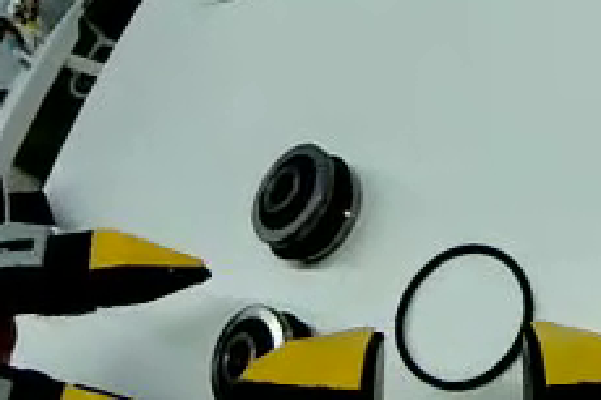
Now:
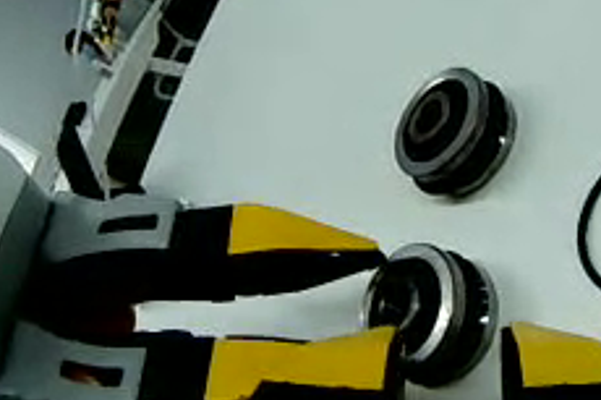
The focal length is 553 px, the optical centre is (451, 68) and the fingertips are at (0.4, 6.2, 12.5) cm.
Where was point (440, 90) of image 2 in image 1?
[293, 164]
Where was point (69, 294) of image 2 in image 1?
out of view
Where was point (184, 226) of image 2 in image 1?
[54, 247]
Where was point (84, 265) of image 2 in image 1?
out of view
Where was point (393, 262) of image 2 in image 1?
[238, 321]
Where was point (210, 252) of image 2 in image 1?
[76, 268]
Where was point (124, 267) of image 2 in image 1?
[6, 281]
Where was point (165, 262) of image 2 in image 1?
[40, 277]
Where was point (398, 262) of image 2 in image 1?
[242, 321]
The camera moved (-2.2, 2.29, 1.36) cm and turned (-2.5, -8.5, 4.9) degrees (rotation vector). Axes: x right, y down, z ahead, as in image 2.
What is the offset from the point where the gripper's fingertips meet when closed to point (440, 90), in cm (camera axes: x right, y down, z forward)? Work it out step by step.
In image 1: (293, 164)
Lens distortion: too large to triangulate
Estimated depth ≈ 19.4 cm
Right of the camera = (x − centre x) × depth ÷ focal length = (440 − 451) × 19.4 ÷ 553 = -0.4 cm
Down from the camera = (y − centre y) × depth ÷ focal length = (90 − 68) × 19.4 ÷ 553 = 0.8 cm
From the fingertips = (right, down, depth) − fingertips = (-0.4, 0.8, 19.4) − (0.4, 6.2, 12.5) = (-0.8, -5.4, 6.9) cm
Would the fingertips close on that exact spot? no
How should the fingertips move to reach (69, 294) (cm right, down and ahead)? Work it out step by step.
In image 1: out of view, so can't triangulate
Estimated depth ≈ 14.7 cm
Right of the camera ≈ -13.3 cm
Down from the camera ≈ 7.9 cm
From the fingertips = (right, down, depth) − fingertips = (-13.3, 7.9, 14.7) − (0.4, 6.2, 12.5) = (-13.7, 1.7, 2.2) cm
Would the fingertips close on that exact spot? no
